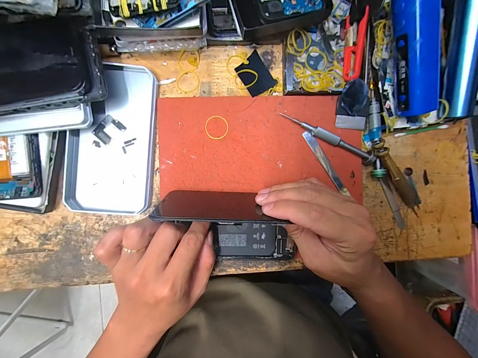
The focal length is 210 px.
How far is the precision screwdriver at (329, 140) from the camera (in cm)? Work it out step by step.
Opposite edges: (279, 113), (374, 162)
Actual span parallel to the image plane ≈ 13.1 cm
Apparent span = sqrt((374 - 279)^2 + (162 - 113)^2) = 107 px
Distance = focal length * actual span / apparent span = 210 * 13.1 / 107 = 25.7 cm
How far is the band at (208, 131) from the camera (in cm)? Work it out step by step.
Opposite edges: (216, 115), (216, 140)
Actual span parallel to the image plane ≈ 3.1 cm
Apparent span = 140 - 115 = 25 px
Distance = focal length * actual span / apparent span = 210 * 3.1 / 25 = 26.0 cm
